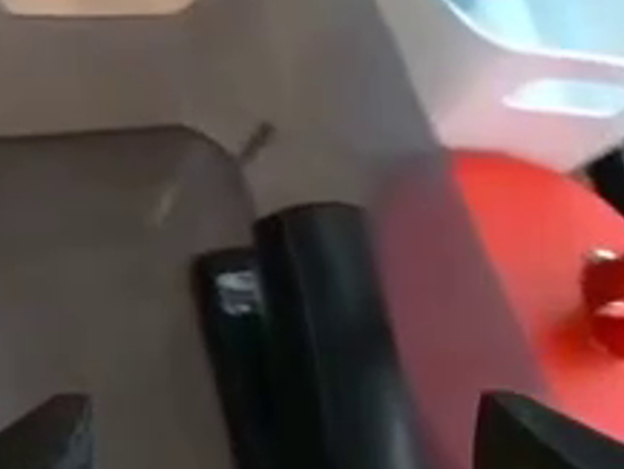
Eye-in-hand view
> Find the depth of the black stapler at (x=323, y=421). Roughly is fine. Answer in a sentence.
In camera coordinates, the black stapler at (x=323, y=421) has a depth of 24 cm.
> When you look at this photo, can you tell me which of the two, the spot at pixel (x=360, y=56) or the spot at pixel (x=533, y=263), is positioned farther away from the camera that took it? Answer in a sentence.
Seen from the camera, of the spot at pixel (x=360, y=56) and the spot at pixel (x=533, y=263) the further one is the spot at pixel (x=533, y=263).
> Which one is less deep in the scene, the spot at pixel (x=139, y=254) or the spot at pixel (x=306, y=329)? Answer in a sentence.
Between the spot at pixel (x=139, y=254) and the spot at pixel (x=306, y=329), the one that comes first in depth is the spot at pixel (x=306, y=329).
> From where this photo was taken, how far away is the tray at (x=18, y=93)? Roughly is fine. Answer in a sentence.
From the viewpoint of this photo, the tray at (x=18, y=93) is 27 cm away.
> Let me know the depth of the spot at pixel (x=496, y=61). Roughly is fine. Answer in a sentence.
The picture puts the spot at pixel (x=496, y=61) at a depth of 29 cm.
